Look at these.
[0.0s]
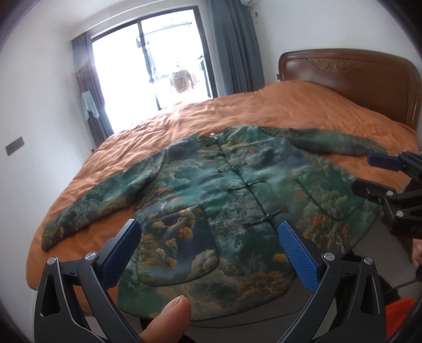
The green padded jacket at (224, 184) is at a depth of 33.7 cm.
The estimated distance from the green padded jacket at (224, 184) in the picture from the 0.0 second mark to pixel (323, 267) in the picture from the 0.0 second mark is 28.6 cm.
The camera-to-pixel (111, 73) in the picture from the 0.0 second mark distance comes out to 196.8 cm.
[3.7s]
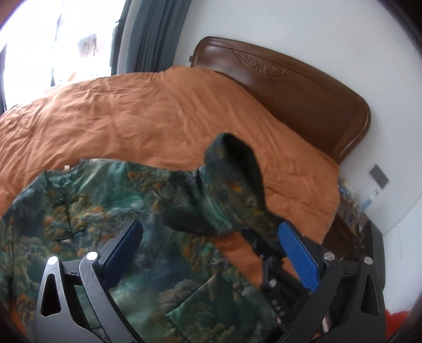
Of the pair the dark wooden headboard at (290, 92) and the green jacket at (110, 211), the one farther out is the dark wooden headboard.
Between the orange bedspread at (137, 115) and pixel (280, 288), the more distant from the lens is the orange bedspread at (137, 115).
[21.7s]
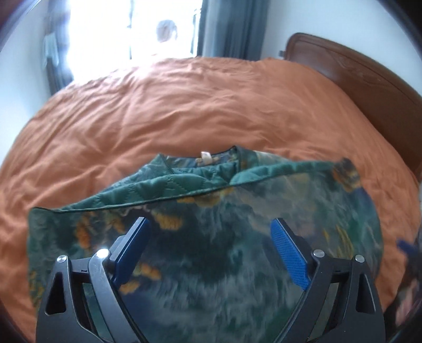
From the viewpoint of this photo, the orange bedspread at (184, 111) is 38.1 cm away.
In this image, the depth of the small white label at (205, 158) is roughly 26.6 cm.
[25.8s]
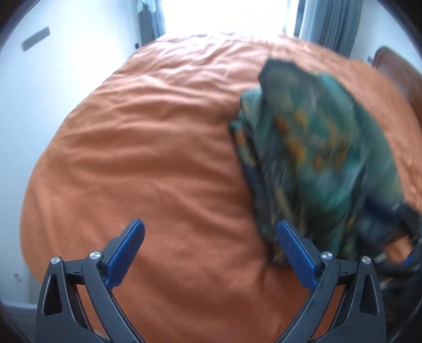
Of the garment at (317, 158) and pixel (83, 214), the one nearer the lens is the garment at (317, 158).
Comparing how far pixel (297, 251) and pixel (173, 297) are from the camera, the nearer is pixel (297, 251).
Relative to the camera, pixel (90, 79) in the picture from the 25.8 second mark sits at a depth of 99.0 cm.
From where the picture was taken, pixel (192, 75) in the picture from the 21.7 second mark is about 63.2 cm away.
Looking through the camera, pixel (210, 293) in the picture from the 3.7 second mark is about 23.4 cm away.
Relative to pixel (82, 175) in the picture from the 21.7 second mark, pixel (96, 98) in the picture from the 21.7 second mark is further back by 21.6 cm.
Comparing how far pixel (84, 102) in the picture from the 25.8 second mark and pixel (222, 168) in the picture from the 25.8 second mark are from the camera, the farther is pixel (84, 102) in the picture from the 25.8 second mark.
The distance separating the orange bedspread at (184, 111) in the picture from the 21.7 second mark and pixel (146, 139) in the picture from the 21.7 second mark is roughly 13.3 cm.
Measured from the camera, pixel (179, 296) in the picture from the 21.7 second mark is 11.7 cm away.
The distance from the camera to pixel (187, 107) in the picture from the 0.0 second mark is 137.4 cm.
